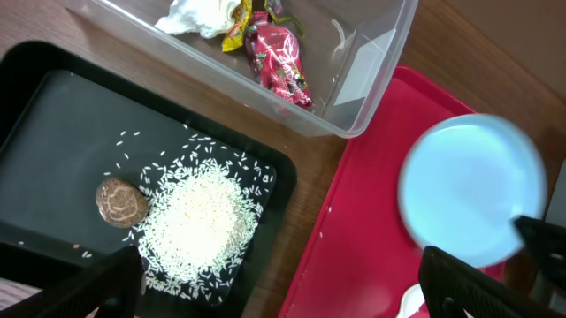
Input: Would a small move of the gripper to the camera's left take it farther from the white tissue?
Output: no
Input: Which of the image's two halves, left or right, should you print if you want the white tissue out of the print?
Output: right
